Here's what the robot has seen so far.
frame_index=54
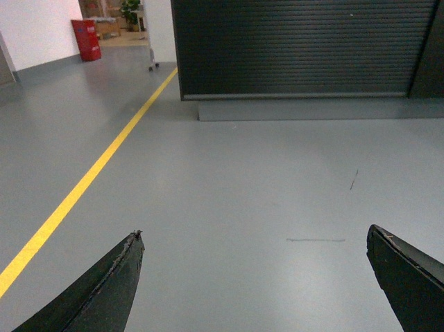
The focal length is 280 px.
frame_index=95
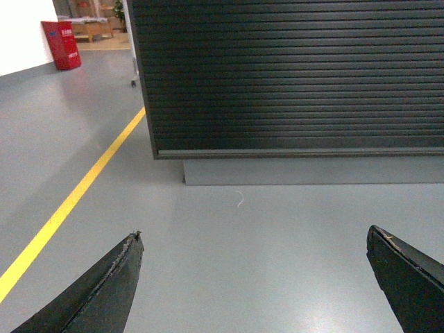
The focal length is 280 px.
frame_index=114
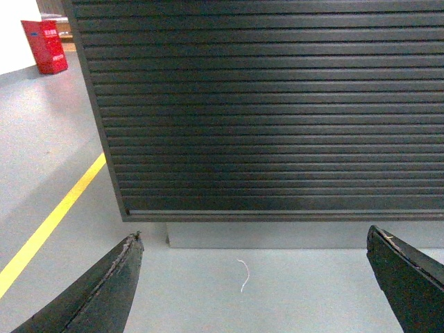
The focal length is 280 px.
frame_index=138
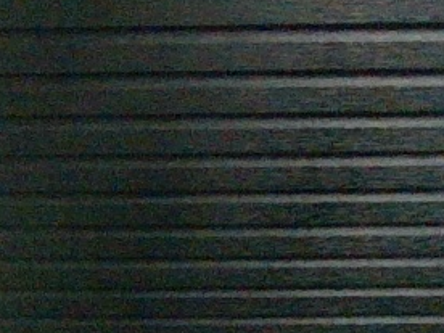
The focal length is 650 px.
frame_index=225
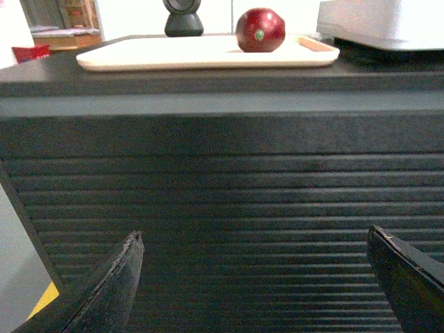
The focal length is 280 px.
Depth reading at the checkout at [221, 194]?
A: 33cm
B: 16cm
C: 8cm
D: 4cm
A
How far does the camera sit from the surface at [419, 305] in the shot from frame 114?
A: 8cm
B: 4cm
A
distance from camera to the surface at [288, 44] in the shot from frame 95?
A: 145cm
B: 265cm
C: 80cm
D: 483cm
C
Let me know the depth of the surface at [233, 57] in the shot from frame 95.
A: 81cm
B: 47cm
A
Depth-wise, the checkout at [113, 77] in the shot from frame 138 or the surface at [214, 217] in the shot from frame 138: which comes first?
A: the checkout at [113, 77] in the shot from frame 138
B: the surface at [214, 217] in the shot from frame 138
A
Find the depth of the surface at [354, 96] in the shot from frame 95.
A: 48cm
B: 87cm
B
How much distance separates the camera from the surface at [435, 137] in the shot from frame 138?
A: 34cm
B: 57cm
A
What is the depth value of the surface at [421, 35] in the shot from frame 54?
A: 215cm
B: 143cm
B
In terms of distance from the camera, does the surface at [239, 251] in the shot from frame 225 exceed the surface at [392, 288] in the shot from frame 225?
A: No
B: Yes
B
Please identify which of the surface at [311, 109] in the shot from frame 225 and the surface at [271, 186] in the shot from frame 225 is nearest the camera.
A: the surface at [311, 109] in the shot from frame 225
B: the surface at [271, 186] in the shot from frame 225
A
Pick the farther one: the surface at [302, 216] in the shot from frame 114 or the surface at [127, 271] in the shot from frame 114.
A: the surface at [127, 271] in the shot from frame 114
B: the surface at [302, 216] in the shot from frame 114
B
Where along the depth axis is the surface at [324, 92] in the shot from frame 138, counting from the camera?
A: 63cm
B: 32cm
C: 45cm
B
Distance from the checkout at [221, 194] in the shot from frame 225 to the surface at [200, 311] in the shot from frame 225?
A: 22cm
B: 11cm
A
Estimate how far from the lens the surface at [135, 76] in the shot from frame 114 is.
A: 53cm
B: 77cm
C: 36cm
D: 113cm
A
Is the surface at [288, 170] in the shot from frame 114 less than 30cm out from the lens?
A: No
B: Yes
A
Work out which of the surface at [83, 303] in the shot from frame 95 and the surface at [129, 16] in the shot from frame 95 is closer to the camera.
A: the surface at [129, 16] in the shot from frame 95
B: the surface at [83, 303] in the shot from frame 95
B
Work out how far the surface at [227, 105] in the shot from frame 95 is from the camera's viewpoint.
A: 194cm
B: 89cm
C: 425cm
B
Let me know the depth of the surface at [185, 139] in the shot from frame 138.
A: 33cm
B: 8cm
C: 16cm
A
